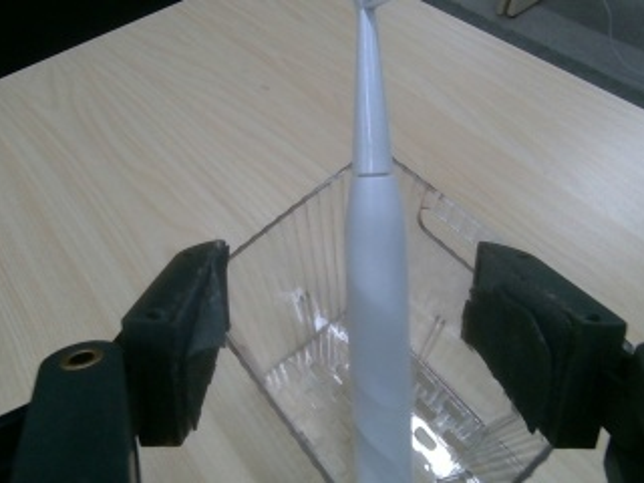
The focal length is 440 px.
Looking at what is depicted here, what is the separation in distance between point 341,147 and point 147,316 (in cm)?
28.6

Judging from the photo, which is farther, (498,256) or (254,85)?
(254,85)

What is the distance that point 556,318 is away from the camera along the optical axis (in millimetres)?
74

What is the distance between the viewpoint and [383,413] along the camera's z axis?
0.551 feet

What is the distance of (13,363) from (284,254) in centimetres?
19.1

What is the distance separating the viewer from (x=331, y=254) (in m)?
0.205

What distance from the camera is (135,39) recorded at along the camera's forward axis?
17.14 inches

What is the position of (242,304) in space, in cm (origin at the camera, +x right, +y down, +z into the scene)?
(-3.3, 2.6, 18.2)

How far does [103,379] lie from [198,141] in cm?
31.2

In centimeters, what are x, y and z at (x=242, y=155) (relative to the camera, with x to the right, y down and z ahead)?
(-6.2, -6.6, 33.7)

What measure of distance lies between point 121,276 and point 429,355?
0.644 feet

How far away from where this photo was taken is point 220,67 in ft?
1.321

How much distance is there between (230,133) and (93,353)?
30.8 centimetres

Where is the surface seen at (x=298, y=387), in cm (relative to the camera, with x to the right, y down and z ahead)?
(-1.3, 7.9, 23.7)

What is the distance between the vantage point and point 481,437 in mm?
220

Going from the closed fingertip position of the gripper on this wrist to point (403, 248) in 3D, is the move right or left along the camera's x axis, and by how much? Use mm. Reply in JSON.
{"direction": "right", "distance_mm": 25}

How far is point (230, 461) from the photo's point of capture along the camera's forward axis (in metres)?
0.218

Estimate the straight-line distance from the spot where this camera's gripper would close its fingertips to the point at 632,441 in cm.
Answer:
6.6

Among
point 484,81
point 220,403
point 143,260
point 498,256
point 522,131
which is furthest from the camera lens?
point 484,81

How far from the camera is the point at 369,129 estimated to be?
15.9 centimetres

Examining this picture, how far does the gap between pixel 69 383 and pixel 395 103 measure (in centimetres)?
34.8

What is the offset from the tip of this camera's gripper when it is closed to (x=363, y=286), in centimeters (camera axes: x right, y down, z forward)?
(1.0, 1.0, 5.0)

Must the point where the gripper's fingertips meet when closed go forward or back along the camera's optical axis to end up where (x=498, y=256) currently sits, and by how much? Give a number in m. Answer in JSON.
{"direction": "back", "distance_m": 0.019}

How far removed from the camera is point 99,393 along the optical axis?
2.26 inches

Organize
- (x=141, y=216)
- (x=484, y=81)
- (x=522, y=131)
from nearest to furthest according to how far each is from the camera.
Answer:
(x=141, y=216) < (x=522, y=131) < (x=484, y=81)

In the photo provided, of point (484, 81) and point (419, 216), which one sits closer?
point (419, 216)

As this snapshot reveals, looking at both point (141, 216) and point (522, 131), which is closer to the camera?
point (141, 216)
